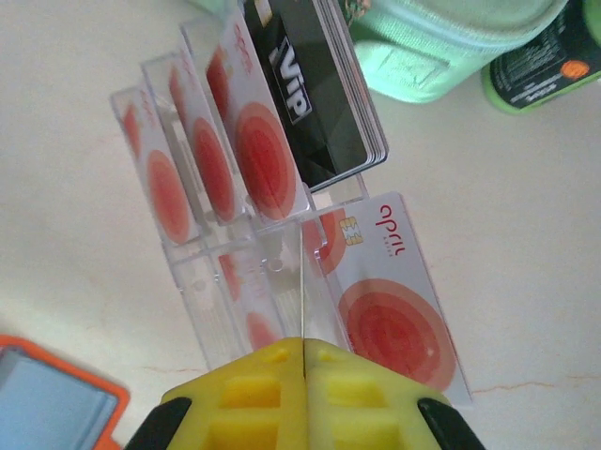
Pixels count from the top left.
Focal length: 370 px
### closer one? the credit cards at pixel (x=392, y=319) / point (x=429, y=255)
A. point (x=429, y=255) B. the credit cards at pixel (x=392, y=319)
B

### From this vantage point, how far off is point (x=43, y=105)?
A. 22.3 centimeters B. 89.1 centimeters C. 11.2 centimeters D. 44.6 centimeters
A

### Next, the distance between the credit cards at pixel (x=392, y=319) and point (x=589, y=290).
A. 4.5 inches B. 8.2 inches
B

